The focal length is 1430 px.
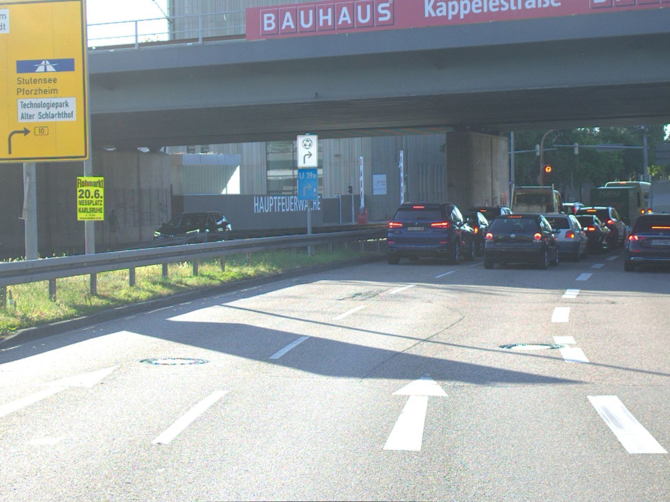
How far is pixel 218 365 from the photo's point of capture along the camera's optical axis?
14.7 meters

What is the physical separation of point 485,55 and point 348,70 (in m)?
4.63

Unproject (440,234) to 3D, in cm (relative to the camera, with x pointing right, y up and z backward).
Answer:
(290, 46, -3935)

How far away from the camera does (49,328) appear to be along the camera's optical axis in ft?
58.4

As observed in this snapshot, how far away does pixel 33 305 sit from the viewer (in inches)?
792

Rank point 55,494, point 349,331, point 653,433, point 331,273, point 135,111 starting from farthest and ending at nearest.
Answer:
1. point 135,111
2. point 331,273
3. point 349,331
4. point 653,433
5. point 55,494

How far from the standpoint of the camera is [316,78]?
151 ft

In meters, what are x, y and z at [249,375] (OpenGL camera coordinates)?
(-0.83, -1.19, -13.88)

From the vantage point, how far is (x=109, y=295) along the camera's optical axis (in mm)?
22087

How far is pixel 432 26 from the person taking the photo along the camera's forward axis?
1647 inches

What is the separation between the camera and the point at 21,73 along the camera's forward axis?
1048 inches

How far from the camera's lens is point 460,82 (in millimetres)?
43824

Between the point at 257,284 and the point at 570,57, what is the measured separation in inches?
661

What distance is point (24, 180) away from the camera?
64.1 meters

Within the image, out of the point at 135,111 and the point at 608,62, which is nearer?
the point at 608,62

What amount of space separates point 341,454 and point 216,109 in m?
41.1

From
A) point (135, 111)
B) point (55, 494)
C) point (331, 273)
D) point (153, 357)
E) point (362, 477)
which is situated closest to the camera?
point (55, 494)

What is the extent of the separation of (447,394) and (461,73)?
32.0m

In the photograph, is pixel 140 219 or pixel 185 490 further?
pixel 140 219

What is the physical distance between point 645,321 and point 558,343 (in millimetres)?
3774

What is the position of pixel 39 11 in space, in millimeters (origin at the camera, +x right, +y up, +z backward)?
(-5473, 4404, -26512)

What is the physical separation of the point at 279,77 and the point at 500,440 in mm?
37312

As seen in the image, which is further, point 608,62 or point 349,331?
point 608,62
